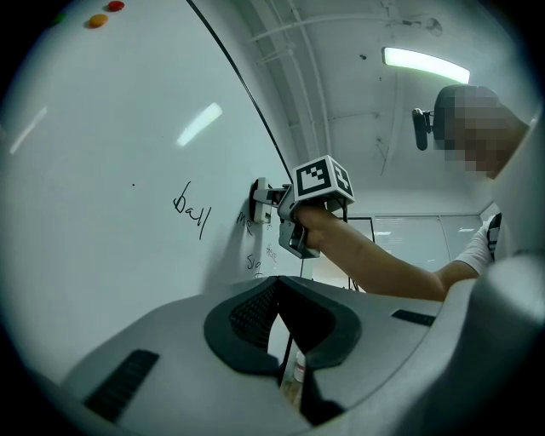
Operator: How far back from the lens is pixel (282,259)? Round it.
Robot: Close to 47 centimetres.
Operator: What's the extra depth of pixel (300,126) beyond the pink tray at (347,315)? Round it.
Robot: I can't see the pink tray here.
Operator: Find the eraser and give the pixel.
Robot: (262,216)
